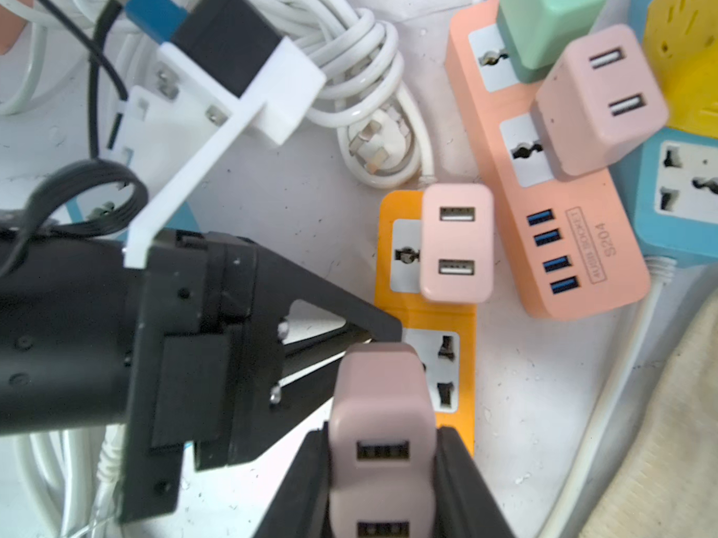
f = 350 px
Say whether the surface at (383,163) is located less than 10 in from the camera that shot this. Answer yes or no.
yes
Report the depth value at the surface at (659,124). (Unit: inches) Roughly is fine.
It's 5 in away.
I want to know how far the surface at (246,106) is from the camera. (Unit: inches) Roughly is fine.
Depth: 5 in.
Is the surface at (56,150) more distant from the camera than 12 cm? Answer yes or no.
yes
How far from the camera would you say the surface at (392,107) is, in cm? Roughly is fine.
Looks like 19 cm.
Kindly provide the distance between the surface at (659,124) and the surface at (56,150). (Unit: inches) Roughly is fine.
Around 14 in, point to point.
